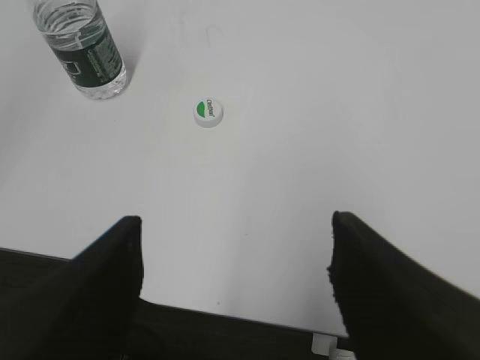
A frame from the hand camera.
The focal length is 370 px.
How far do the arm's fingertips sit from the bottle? approximately 0.296 m
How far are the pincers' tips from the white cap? approximately 0.277 m
